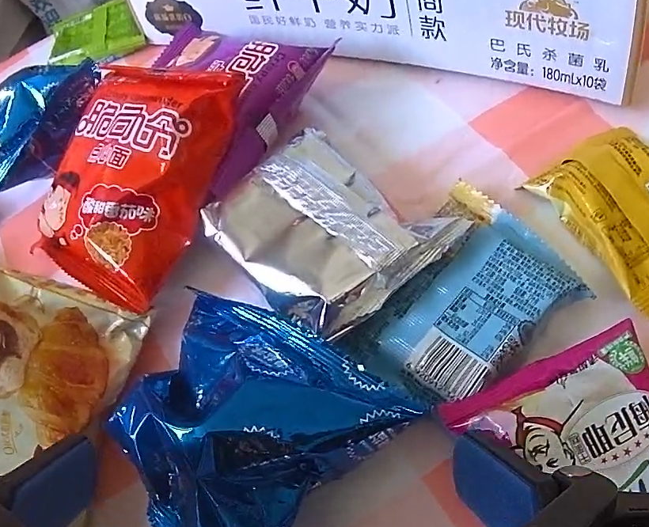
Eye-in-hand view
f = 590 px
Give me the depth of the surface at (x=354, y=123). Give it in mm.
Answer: 269
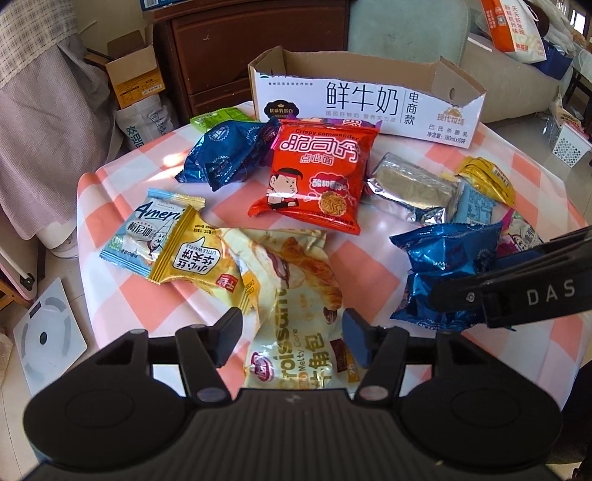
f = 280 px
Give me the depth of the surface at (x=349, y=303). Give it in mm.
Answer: 190
